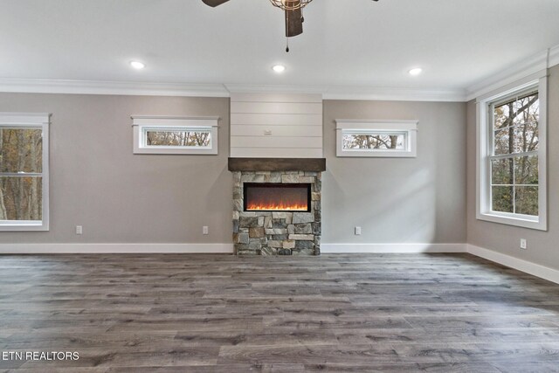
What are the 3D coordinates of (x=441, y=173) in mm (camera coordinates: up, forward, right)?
(214, 4301, 2645)

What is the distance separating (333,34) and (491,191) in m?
3.40

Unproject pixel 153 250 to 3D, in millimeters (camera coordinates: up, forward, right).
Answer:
(-996, 4117, -1972)

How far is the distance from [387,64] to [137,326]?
3.87 meters

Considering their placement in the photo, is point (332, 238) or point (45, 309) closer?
point (45, 309)

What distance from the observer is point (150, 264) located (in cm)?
357

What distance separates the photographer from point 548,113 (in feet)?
10.1

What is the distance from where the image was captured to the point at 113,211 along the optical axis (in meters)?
4.11

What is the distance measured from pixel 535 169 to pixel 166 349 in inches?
177

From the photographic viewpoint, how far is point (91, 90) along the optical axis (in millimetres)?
4074

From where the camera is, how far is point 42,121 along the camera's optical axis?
159 inches

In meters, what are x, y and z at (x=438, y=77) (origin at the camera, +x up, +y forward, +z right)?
(1.57, 3.78, 2.29)

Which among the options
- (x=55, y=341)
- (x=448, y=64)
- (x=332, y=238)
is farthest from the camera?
(x=332, y=238)

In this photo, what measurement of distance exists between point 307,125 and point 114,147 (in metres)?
3.03

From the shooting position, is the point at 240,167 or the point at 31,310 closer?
the point at 31,310

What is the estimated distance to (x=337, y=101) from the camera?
13.9ft

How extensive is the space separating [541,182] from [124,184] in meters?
5.64

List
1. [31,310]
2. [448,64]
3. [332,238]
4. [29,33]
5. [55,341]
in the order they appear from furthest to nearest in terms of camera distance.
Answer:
[332,238] → [448,64] → [29,33] → [31,310] → [55,341]

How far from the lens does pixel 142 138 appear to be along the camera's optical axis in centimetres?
419

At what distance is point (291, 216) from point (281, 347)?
2.38 meters

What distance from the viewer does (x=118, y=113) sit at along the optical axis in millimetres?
4121

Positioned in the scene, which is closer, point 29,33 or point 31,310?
point 31,310

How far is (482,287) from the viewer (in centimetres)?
282
